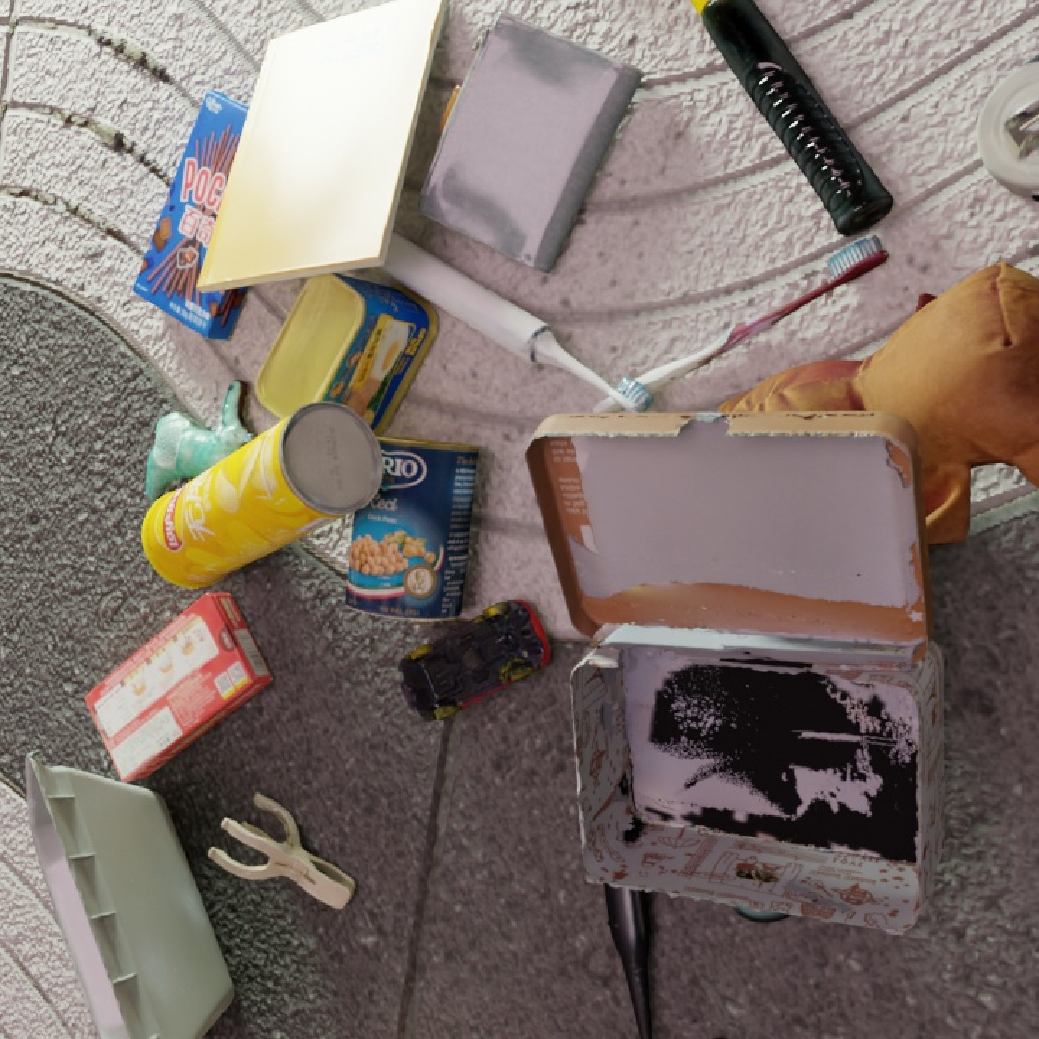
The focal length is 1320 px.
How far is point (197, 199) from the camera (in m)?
0.929
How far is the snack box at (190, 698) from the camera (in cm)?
97.1
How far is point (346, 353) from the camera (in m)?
0.820
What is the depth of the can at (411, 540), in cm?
82.9
